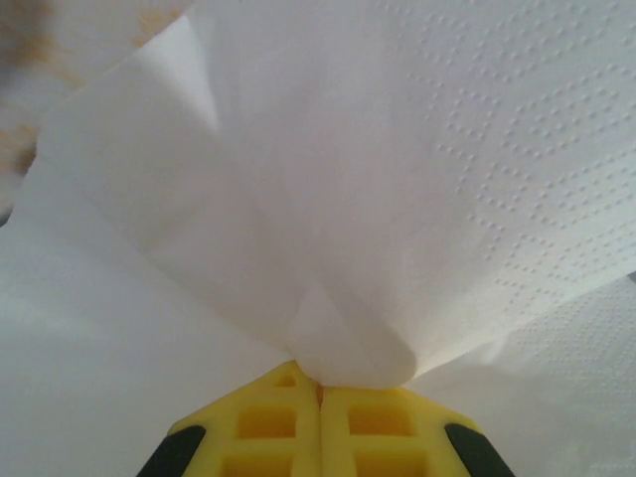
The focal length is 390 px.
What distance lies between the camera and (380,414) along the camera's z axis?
2.79 inches

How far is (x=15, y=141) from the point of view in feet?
0.959

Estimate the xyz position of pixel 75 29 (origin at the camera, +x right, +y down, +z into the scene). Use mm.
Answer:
(-166, -138, 258)

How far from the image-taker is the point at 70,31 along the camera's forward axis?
10.14 inches

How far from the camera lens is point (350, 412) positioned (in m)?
0.068

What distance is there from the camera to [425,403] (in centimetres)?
7.0

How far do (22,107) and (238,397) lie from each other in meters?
0.312

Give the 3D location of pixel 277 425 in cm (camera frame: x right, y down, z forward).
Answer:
(-0.8, 3.5, 7.1)

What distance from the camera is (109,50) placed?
28.1 cm

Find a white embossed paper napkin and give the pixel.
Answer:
[348, 199]

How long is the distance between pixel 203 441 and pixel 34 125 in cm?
32.7

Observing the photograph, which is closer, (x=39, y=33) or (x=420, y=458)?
(x=420, y=458)

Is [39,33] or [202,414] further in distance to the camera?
[39,33]

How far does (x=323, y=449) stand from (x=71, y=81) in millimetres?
325

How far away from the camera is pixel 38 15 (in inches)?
9.51

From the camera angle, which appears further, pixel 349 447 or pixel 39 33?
pixel 39 33

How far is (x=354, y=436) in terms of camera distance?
6.0 centimetres
